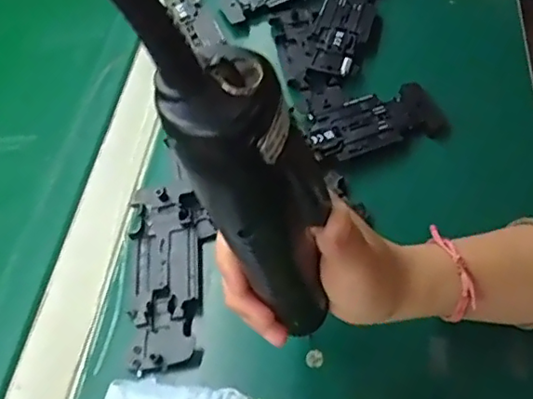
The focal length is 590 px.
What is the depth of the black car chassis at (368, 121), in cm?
44.8
